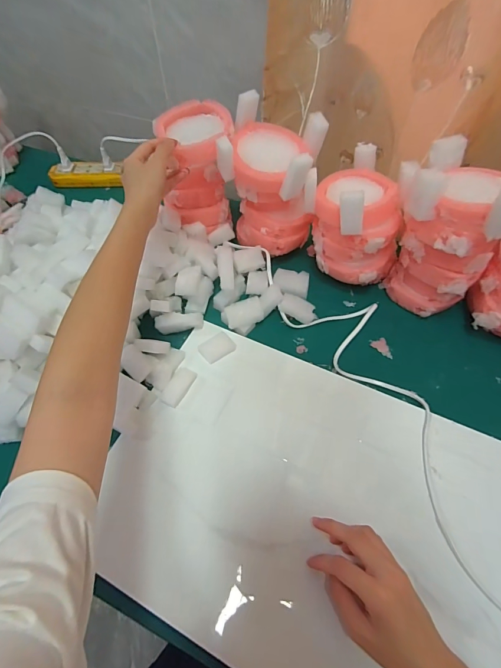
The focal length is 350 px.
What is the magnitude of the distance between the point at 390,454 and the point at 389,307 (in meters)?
0.21

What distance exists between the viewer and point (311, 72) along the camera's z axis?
563 mm

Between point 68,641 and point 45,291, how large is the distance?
36.0cm

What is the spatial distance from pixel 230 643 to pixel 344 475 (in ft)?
0.60

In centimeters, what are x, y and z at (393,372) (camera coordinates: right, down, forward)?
(18.4, 4.9, 46.1)

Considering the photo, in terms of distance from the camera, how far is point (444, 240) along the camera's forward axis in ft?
1.32

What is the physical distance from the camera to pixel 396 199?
0.44m

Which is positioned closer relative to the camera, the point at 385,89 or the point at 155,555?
the point at 155,555

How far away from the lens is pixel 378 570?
29.3cm

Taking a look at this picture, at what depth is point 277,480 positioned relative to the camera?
38.5cm

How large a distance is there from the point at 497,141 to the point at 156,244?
0.52 m

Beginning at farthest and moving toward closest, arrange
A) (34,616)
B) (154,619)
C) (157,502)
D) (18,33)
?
(18,33)
(157,502)
(154,619)
(34,616)

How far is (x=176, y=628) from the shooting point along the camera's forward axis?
31.3cm

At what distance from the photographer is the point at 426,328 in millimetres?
493

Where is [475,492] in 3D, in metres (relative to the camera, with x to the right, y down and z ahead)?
(0.229, 0.161, 0.369)

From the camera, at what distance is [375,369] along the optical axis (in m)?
0.46

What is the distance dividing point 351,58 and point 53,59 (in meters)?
0.65

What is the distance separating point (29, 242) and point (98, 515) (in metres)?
0.38

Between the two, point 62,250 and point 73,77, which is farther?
point 73,77

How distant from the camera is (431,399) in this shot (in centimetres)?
44.4

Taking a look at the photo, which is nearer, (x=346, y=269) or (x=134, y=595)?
(x=134, y=595)

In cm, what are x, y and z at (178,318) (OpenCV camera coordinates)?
(-9.7, -2.2, 46.8)

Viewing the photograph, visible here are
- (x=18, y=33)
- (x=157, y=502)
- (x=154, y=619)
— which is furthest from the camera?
(x=18, y=33)
